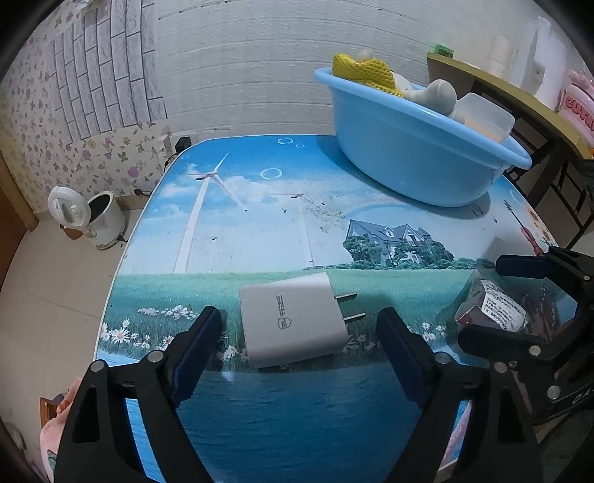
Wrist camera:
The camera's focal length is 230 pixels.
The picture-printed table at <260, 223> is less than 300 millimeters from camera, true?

Yes.

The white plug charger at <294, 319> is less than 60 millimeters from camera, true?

No.

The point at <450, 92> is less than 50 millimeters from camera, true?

No.

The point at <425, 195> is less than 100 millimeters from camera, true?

No.

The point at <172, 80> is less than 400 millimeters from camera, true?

No.

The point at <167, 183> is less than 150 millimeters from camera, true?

No.

